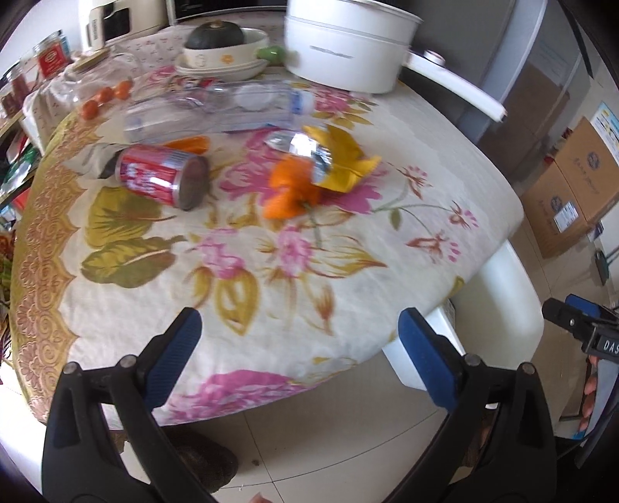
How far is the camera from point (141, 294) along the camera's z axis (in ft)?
0.528

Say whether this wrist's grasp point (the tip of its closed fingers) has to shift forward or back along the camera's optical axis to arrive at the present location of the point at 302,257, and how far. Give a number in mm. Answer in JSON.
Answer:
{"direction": "forward", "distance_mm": 61}

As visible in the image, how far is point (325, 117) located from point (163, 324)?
1.000 ft

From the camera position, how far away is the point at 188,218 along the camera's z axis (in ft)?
0.653

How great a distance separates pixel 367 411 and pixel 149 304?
45.4 centimetres

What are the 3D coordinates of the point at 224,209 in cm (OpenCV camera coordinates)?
(-6.8, -3.1, 20.7)

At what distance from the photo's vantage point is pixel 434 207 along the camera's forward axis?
0.232 m

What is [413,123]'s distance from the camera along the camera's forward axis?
32.0cm

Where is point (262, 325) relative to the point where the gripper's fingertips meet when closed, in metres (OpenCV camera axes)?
(-0.026, 0.024, 0.032)

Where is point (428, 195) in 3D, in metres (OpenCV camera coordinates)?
(0.147, -0.055, 0.240)

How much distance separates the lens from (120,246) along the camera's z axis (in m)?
0.177

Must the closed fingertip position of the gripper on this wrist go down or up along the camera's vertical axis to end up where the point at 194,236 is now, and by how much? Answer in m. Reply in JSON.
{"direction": "up", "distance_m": 0.041}

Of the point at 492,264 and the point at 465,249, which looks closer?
the point at 465,249

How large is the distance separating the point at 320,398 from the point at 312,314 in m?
0.341

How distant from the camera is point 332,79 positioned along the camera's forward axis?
30.9 cm

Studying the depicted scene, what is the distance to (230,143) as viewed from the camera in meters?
0.251

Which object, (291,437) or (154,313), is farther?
(291,437)

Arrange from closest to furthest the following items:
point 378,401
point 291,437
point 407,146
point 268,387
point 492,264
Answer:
point 268,387 → point 407,146 → point 492,264 → point 291,437 → point 378,401

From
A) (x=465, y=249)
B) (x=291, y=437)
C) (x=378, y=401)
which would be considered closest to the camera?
(x=465, y=249)

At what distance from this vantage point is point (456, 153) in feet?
0.977

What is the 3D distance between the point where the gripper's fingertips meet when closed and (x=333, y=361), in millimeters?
64

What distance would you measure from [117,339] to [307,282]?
166 millimetres

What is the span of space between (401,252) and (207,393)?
0.195 meters

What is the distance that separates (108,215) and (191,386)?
0.189 m

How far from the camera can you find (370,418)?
378 millimetres

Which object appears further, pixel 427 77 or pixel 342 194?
pixel 427 77

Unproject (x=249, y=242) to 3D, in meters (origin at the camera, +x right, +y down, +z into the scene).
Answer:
(-0.041, -0.001, 0.193)
